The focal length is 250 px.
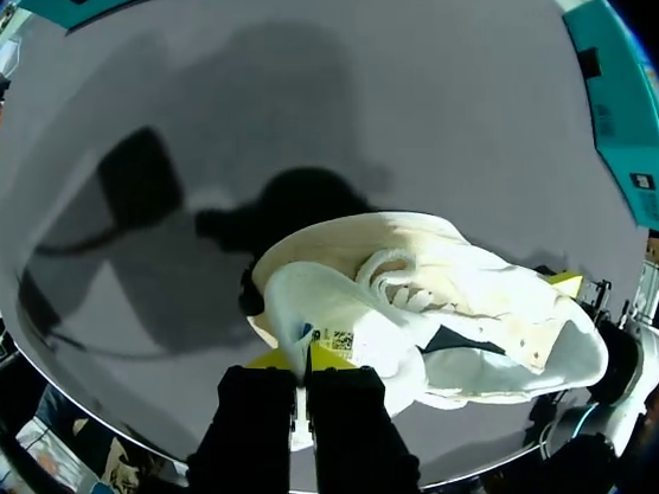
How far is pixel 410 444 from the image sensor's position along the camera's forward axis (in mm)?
229

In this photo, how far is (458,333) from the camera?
0.18 meters

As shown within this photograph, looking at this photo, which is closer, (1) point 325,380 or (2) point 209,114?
(1) point 325,380

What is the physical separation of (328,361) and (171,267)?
148 mm

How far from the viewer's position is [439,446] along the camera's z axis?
0.24m

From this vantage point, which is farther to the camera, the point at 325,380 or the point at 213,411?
the point at 213,411

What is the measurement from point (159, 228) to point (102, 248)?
0.08m

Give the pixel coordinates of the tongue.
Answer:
(299, 307)

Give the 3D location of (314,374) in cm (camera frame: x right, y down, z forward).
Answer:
(-0.5, 4.6, 8.2)

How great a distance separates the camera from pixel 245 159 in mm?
157

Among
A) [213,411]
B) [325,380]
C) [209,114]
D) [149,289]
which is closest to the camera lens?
[325,380]

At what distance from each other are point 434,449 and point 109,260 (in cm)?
44.4

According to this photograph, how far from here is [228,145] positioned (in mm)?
154

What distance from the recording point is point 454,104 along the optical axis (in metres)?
0.16

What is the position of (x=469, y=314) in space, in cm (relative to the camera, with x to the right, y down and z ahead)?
(11.5, 5.4, 17.5)

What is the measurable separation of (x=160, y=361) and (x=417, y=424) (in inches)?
11.15

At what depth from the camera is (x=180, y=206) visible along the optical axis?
0.16 metres

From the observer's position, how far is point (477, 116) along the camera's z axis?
0.16 meters
